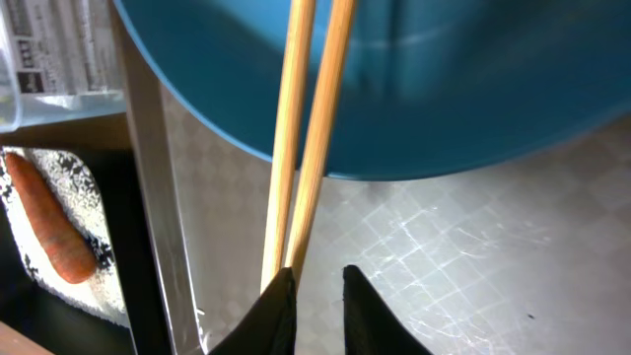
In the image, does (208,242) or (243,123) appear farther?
(208,242)

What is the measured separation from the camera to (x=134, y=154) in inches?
7.73

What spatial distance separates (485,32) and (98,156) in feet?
0.69

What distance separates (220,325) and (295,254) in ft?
0.54

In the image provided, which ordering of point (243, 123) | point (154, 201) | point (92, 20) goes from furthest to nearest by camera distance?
point (154, 201) → point (92, 20) → point (243, 123)

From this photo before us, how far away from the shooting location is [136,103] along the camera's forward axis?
188 mm

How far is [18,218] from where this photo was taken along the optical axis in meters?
0.33

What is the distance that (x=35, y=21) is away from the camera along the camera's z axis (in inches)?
5.76

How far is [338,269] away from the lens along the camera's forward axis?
169mm

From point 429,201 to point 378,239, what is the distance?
31 mm

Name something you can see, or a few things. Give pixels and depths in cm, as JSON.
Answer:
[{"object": "wooden chopsticks", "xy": [317, 130], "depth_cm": 8.9}, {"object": "dark-blue plate", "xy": [445, 80], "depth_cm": 11.6}]

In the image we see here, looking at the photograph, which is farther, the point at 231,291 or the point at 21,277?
the point at 21,277

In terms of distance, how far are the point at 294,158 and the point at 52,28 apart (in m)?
0.15

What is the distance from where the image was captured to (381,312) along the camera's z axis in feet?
0.22

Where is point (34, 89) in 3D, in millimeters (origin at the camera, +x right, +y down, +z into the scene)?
(-132, -41, 150)

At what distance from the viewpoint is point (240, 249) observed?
7.79 inches

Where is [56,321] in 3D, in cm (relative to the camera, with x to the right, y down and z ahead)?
(-25.4, 14.5, 31.4)

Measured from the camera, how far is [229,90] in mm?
127
